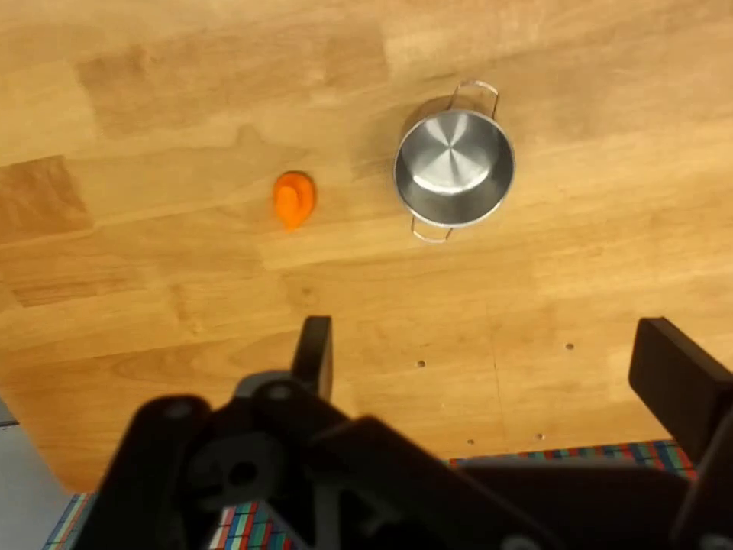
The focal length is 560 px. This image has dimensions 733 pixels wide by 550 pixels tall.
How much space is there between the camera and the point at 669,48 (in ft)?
1.43

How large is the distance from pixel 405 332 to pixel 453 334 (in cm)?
5.2

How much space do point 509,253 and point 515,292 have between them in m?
0.04

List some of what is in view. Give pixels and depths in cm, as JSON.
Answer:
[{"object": "pot", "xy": [451, 206], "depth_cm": 48.8}, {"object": "duck", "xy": [292, 199], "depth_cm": 49.2}]

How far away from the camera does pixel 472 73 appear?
0.46 m

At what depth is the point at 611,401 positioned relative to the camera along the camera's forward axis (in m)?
0.62

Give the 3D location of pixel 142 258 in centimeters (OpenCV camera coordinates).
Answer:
(-23.0, -1.7, 58.0)

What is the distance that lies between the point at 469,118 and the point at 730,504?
1.416 ft

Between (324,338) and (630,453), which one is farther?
(630,453)

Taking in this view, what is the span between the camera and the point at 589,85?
456mm

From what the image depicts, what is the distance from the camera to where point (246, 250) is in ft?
1.85

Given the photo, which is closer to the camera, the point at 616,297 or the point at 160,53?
the point at 160,53

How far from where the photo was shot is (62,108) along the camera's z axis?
0.51 meters

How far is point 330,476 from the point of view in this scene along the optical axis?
0.09 meters

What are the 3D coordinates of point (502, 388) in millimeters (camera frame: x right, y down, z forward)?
(152, 127, 622)

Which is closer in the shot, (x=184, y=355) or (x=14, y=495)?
(x=184, y=355)

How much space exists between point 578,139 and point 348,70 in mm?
204

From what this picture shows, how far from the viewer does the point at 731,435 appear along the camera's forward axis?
3.64 inches
